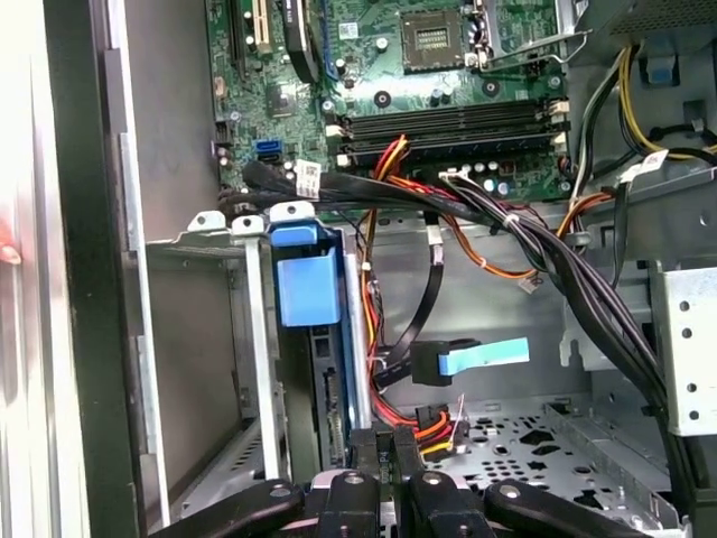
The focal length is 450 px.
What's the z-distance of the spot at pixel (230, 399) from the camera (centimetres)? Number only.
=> 30.2
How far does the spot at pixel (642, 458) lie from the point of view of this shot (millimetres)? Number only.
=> 230
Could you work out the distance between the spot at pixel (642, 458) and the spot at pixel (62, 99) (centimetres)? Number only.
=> 31.1
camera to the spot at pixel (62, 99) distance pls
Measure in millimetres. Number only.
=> 160
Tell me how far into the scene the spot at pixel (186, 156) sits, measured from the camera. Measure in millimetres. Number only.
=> 268
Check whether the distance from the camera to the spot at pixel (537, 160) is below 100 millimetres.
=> No
